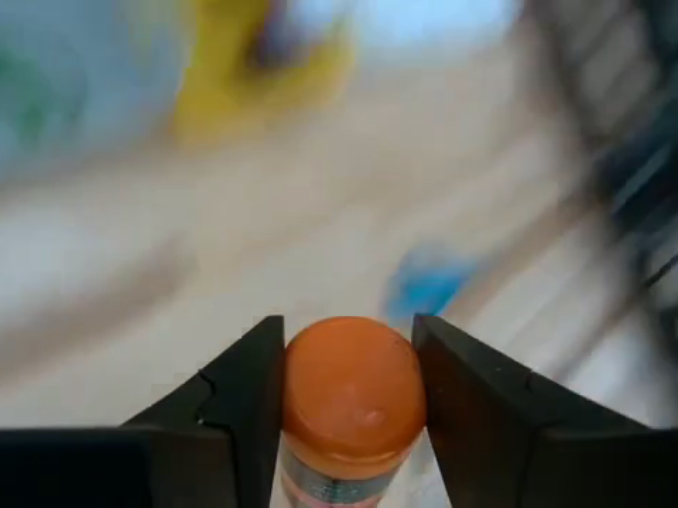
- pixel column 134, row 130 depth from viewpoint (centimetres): 27
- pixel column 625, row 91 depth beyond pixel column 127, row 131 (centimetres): 34
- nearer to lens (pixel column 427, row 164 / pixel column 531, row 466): pixel column 531, row 466
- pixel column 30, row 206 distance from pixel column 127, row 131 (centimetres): 7
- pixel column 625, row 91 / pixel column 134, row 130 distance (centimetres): 61
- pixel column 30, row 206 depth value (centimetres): 24
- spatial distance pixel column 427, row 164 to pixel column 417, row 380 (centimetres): 34
